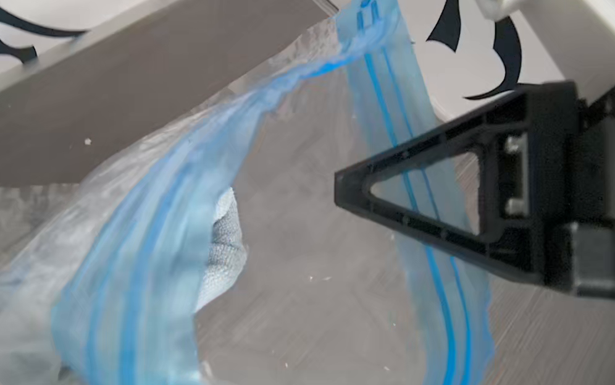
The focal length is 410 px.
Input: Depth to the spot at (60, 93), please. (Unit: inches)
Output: 17
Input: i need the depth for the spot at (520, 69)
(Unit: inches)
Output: 23
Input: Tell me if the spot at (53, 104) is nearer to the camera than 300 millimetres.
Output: no
